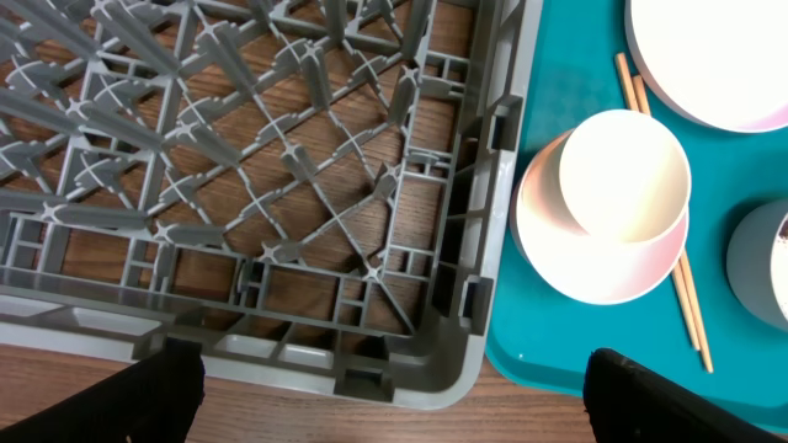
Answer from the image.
Which half of the frame is the better place to drop a tool that must not touch the part of the pink saucer @ (603, 272), right or left? left
If this photo were flipped top-to-bottom, on which side of centre would the pink saucer @ (603, 272) be: right or left? right
Turning the camera which way, left or right, would fail to move the grey dish rack @ (72, 314) toward the centre of the frame? right
